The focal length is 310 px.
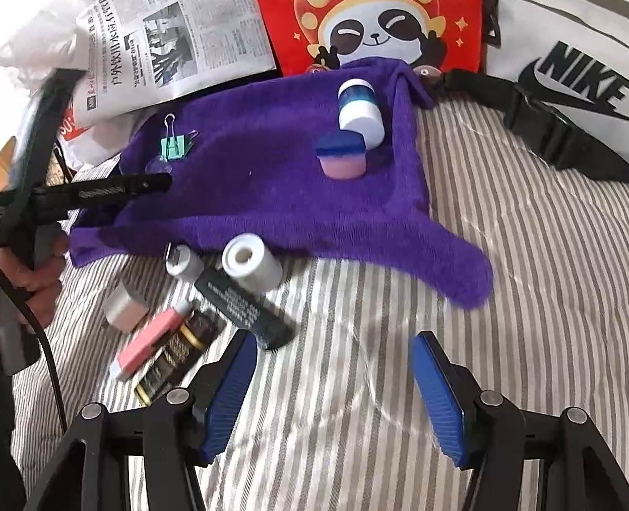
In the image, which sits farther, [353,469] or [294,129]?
[294,129]

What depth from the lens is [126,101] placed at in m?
0.301

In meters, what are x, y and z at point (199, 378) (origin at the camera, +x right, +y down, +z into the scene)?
(-0.034, 0.036, 0.083)

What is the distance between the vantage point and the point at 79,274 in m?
0.276

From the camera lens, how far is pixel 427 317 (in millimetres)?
165

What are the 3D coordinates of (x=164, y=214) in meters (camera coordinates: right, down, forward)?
(-0.145, -0.039, 0.274)

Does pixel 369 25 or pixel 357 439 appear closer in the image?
pixel 357 439

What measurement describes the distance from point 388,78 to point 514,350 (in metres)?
0.262

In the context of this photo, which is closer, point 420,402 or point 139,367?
point 420,402

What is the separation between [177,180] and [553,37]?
15.56 inches

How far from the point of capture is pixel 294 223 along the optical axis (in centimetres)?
18.0

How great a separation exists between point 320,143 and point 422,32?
6.96 inches

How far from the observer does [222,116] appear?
0.337 meters

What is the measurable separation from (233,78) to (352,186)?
0.724ft

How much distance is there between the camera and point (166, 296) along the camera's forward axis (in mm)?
224

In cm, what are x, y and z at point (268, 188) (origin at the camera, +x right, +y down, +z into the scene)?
(-3.8, -5.5, 25.2)

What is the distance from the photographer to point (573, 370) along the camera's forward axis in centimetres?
12.0

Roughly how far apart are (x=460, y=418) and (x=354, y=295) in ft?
0.399

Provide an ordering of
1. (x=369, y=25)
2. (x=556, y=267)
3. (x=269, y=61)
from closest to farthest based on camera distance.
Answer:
(x=556, y=267), (x=369, y=25), (x=269, y=61)

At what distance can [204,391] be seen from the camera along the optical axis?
0.077m

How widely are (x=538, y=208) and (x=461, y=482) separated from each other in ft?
0.619

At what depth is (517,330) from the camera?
0.145 meters

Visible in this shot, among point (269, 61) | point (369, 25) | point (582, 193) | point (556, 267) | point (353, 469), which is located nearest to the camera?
point (353, 469)
